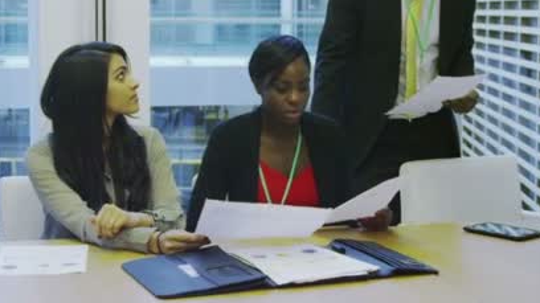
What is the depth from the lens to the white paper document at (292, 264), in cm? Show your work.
Opposite edges: (224, 247), (377, 269)
Real size across the line of sight ≈ 36.0 cm
Apparent size = sqrt((377 - 224)^2 + (269 - 247)^2) = 155 px
Focal length ≈ 920 px
Depth = focal length * real size / apparent size = 920 * 36.0 / 155 = 213.7 cm
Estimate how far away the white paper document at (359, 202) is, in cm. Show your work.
Opposite edges: (325, 224), (400, 185)
Real size across the line of sight ≈ 21.7 cm
Apparent size = sqrt((400 - 325)^2 + (224 - 185)^2) = 85 px
Depth = focal length * real size / apparent size = 920 * 21.7 / 85 = 234.9 cm
